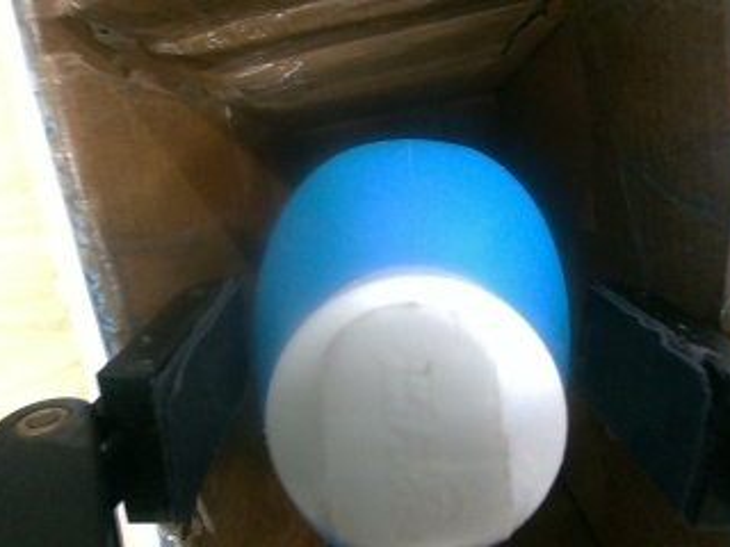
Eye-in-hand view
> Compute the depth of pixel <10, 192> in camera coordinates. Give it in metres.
From the lens, pixel <10, 192> is about 0.266 meters away.
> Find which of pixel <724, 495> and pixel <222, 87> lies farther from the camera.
For pixel <724, 495> versus pixel <222, 87>, the deeper object is pixel <222, 87>.
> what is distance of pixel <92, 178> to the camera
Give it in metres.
Pixel <92, 178> appears at a camera distance of 0.079 meters.
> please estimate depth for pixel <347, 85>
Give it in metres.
In camera coordinates, pixel <347, 85> has a depth of 0.161 meters.
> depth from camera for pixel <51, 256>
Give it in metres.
Along the camera's viewing axis, pixel <51, 256> is 0.267 meters out.
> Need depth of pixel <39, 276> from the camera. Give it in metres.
Relative to the camera, pixel <39, 276> sits at a depth of 0.271 meters.
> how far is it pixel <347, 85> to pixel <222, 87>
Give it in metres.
Pixel <222, 87> lies at a distance from pixel <347, 85> of about 0.044 meters.
